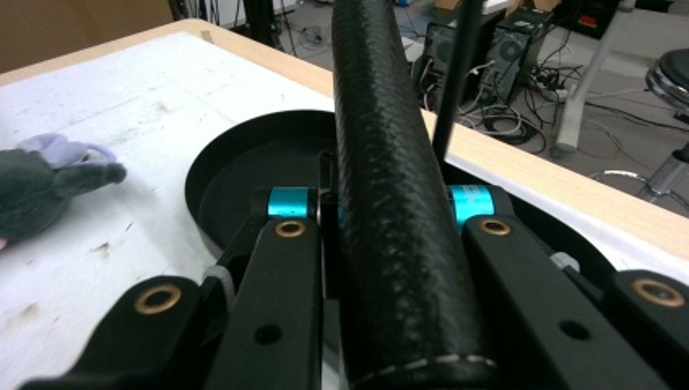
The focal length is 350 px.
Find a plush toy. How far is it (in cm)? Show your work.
Pixel: (56, 168)
Edges: (21, 142), (64, 211)
Span in pixels = sqrt((64 - 21)^2 + (211 - 142)^2) = 81 px
Real span: about 5.5 cm
Distance from the camera = focal length * real span / span in pixels = 350 * 5.5 / 81 = 23.8 cm
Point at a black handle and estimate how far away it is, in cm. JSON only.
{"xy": [411, 329], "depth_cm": 5.8}
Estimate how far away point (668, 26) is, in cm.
121.1
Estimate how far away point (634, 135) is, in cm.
141.1
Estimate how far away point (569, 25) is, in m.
2.055
